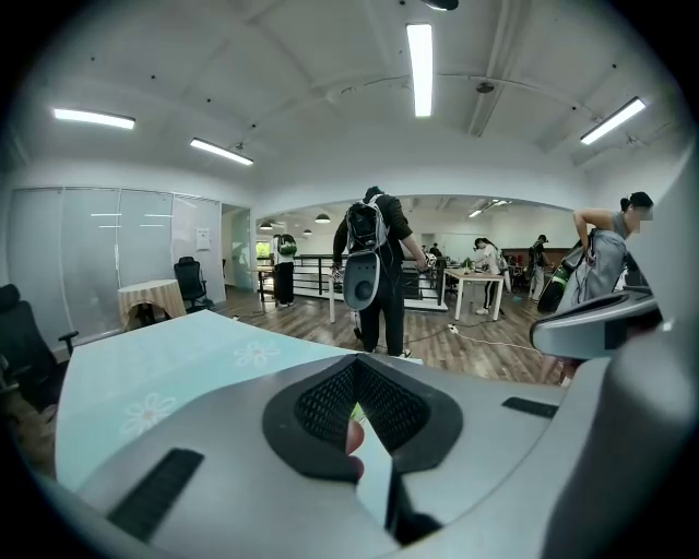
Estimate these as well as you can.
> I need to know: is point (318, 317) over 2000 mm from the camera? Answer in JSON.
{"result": true}
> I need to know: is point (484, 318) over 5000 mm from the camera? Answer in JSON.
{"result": false}
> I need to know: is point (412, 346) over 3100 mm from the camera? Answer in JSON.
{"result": false}
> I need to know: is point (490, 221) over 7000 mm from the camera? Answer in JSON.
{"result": false}
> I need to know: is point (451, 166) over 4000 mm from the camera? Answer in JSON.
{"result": false}
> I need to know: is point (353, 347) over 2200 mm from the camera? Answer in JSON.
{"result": false}
